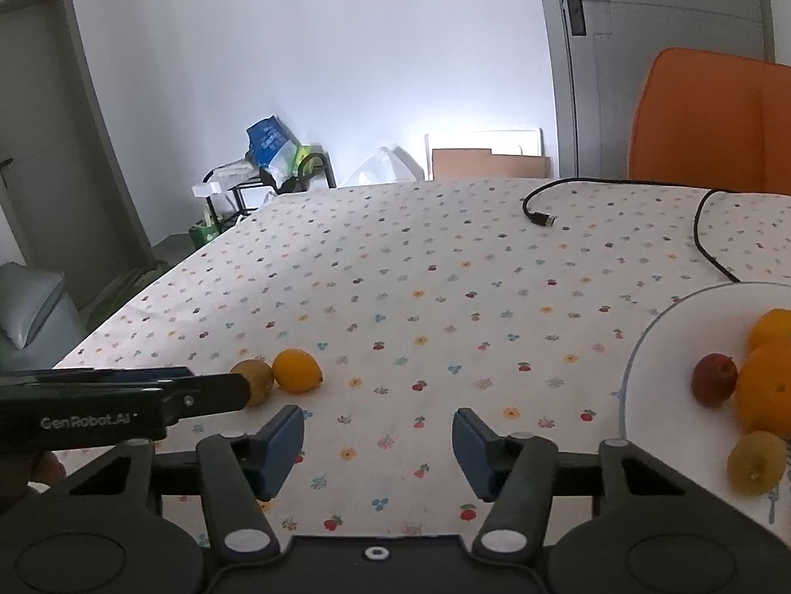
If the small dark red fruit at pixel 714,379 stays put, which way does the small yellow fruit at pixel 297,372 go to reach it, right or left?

right

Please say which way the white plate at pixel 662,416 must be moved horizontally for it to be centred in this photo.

left

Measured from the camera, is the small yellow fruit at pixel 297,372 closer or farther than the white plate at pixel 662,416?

farther

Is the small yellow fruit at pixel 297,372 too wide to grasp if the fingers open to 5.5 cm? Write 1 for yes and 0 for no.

0

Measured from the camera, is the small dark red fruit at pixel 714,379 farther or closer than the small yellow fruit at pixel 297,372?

closer

